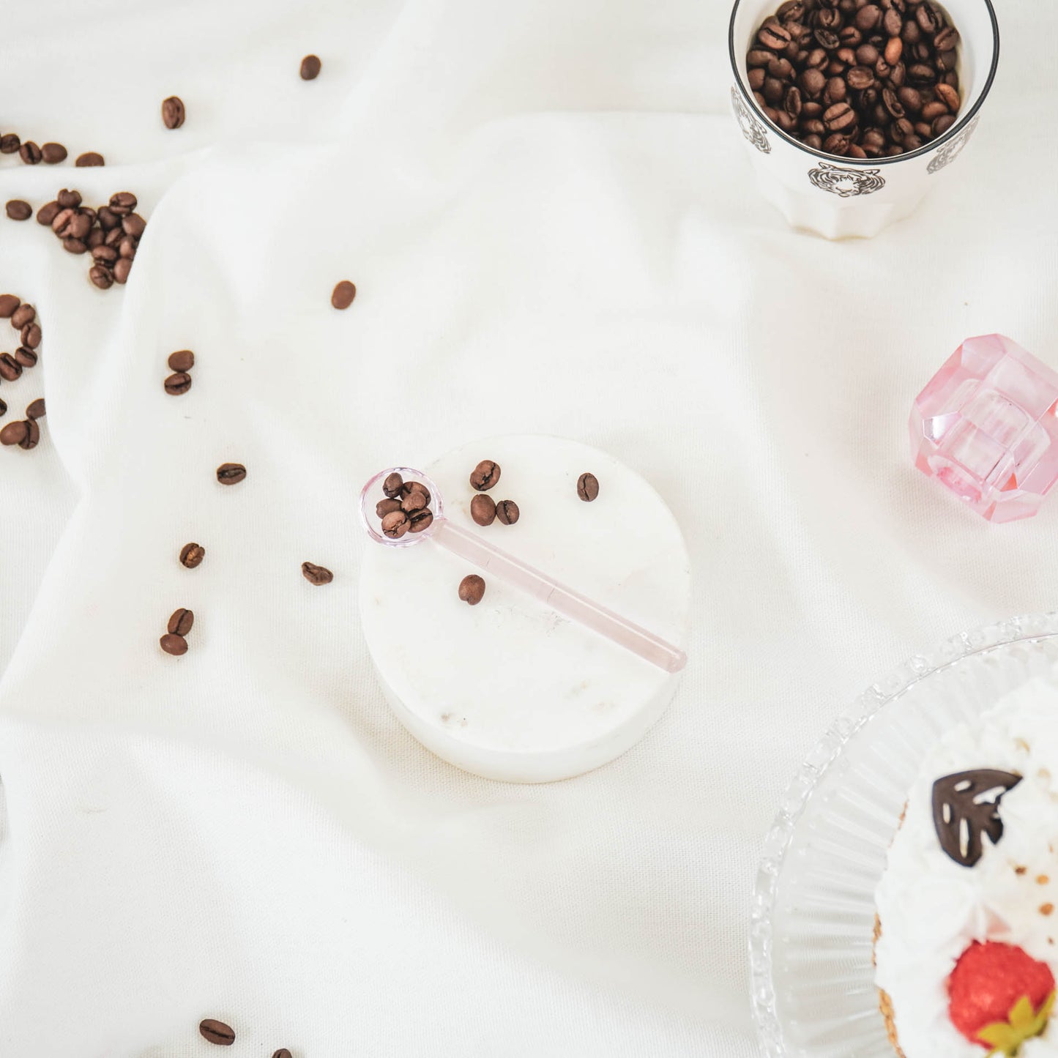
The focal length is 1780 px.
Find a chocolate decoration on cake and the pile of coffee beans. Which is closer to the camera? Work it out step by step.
Chocolate decoration on cake: pixel (969, 812), depth ≈ 46.8 cm
Pile of coffee beans: pixel (97, 233), depth ≈ 63.7 cm
Depths: 46.8 < 63.7
Answer: chocolate decoration on cake
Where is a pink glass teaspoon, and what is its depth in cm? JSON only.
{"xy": [515, 572], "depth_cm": 57.1}
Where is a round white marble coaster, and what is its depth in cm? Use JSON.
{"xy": [512, 639], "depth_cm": 57.0}
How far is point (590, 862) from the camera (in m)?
0.575
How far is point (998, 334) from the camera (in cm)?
59.5
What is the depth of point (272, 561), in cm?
61.0
